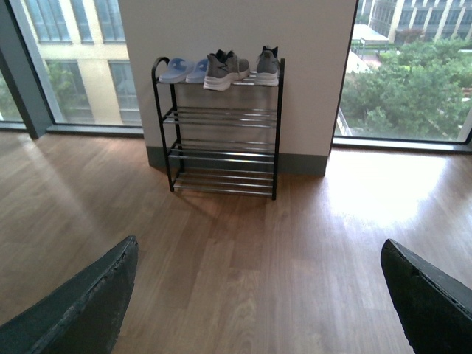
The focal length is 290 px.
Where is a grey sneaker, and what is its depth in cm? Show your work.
Position in the image: (268, 66)
Edges: (257, 65), (278, 66)
Size in pixels = √((278 − 257)² + (66 − 65)²) = 21 px
Real size ≈ 8.3 cm
Depth = focal length × real size ÷ size in pixels = 290 × 8.3 ÷ 21 = 114.6 cm
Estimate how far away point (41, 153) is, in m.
1.736
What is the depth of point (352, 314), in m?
0.862
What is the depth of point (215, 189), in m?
1.396
